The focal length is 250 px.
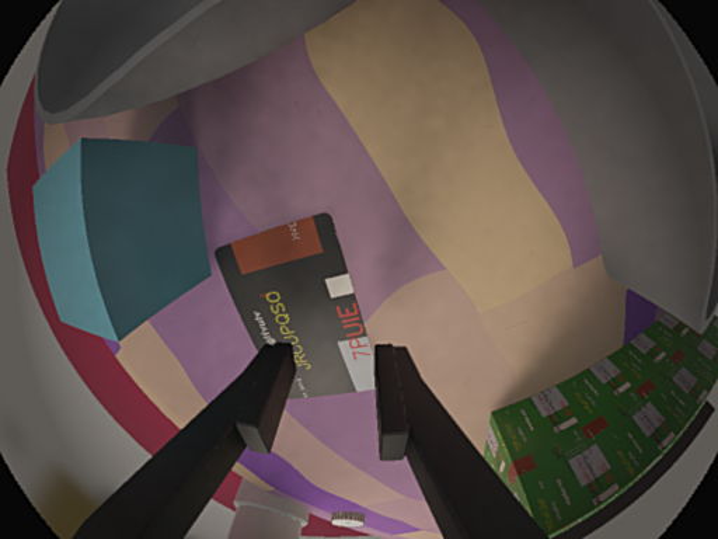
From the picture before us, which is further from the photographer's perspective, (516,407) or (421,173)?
(516,407)

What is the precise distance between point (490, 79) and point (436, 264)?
0.080 m

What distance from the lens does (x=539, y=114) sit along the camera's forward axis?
0.071 m

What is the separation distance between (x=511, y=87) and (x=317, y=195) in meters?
0.091

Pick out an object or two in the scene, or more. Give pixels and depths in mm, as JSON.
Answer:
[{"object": "block", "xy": [119, 232], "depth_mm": 48}, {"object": "card", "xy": [302, 303], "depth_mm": 100}, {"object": "gear", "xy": [348, 518], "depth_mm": 177}]

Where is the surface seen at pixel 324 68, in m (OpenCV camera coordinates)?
(-0.013, -0.074, 0.071)

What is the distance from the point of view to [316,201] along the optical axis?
0.088 metres

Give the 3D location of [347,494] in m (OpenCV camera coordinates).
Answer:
(-0.011, 0.209, 0.166)

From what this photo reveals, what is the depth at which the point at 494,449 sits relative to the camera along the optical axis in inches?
4.46

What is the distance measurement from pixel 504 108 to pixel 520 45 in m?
0.035

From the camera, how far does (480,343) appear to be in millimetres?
105

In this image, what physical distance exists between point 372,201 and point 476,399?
0.119 m

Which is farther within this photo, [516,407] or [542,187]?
[516,407]

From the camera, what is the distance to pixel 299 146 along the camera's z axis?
0.267ft

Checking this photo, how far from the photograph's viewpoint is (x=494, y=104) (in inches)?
2.83

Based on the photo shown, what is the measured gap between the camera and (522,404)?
11.5 cm

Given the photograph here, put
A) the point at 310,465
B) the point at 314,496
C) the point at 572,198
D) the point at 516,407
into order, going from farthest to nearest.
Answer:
the point at 314,496 → the point at 310,465 → the point at 516,407 → the point at 572,198

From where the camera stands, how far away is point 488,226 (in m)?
0.088
